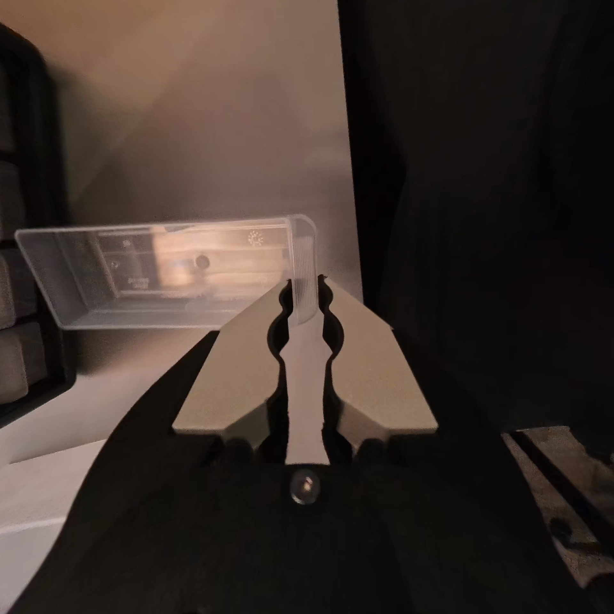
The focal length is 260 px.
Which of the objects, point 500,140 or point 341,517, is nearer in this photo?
point 341,517

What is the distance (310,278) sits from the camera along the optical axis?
14.5 cm

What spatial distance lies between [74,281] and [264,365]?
0.190 m

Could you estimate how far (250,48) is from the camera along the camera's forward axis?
168mm

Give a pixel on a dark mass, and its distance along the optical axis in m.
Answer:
(482, 199), 0.175 m

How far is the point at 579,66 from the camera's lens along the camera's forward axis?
14.0 cm

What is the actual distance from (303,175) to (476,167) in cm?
11.6

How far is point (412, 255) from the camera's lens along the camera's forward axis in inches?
7.48

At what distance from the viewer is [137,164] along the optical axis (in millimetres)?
195

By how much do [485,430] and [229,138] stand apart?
0.216m

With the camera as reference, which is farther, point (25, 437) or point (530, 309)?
point (25, 437)

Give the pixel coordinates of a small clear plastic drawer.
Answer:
(166, 275)

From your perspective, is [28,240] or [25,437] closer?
[28,240]

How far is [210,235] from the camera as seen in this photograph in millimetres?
179

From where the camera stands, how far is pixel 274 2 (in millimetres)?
160

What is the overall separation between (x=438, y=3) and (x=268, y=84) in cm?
11.3

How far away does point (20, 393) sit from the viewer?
19.9 centimetres

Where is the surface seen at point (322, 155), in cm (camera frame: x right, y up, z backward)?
(1.1, 10.6, -17.9)

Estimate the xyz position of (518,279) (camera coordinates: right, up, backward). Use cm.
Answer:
(15.1, 2.0, -18.4)

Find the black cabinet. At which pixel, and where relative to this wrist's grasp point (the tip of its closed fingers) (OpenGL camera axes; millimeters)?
[23, 299], offset (-217, -9, -45)
